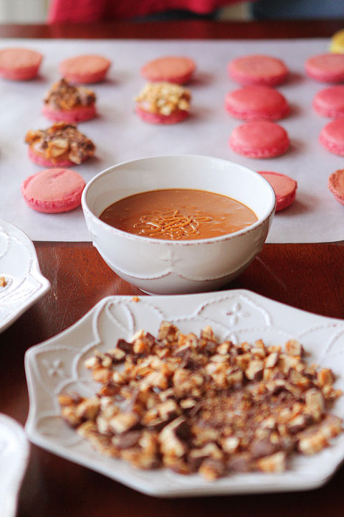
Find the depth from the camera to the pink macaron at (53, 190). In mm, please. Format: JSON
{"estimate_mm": 719}
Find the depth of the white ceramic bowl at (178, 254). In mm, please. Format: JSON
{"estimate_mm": 553}
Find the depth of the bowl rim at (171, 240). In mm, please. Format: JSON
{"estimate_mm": 550}
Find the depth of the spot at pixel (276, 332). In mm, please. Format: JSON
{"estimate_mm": 539}
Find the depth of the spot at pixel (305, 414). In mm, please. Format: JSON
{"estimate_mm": 481}
